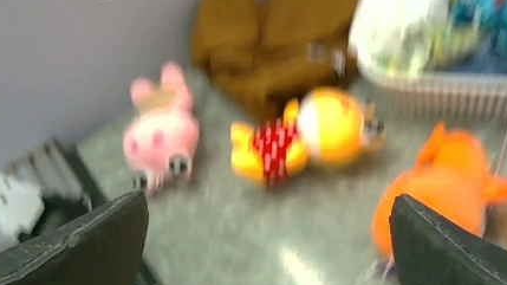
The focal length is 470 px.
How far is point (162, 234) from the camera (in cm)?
63.4
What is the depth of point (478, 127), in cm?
64.1
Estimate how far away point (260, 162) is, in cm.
60.0
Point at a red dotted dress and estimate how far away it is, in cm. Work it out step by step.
Pixel: (274, 137)
Edges: (269, 121), (288, 176)
Size in pixels = sqrt((288 - 269)**2 + (176 - 121)**2) = 58 px
Physical size ~ 8.0 cm
Depth = focal length * physical size / size in pixels = 470 * 8.0 / 58 = 64.8 cm
